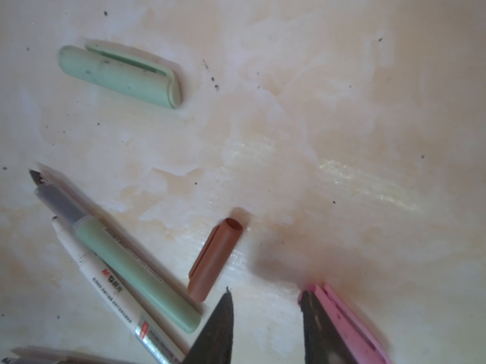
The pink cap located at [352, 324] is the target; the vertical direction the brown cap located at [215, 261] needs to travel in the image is down.
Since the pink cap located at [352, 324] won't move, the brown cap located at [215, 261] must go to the right in the image to meet it.
